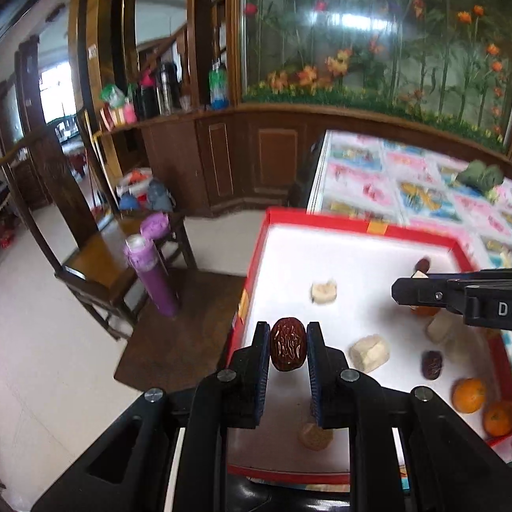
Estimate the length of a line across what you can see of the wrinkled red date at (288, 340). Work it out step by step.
True span ≈ 2.7 cm
Opposite edges: (288, 317), (288, 371)
Span in the image = 371 − 317 = 54 px
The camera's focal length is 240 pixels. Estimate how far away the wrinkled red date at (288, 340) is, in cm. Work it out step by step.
Distance = focal length × true span / span in the image = 240 × 2.7 / 54 = 12.0 cm
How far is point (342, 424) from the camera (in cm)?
6.3
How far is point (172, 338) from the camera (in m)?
0.485
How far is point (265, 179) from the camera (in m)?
1.503
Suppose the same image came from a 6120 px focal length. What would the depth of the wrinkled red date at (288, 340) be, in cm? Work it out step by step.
Distance = focal length × true span / span in the image = 6120 × 2.7 / 54 = 306.0 cm
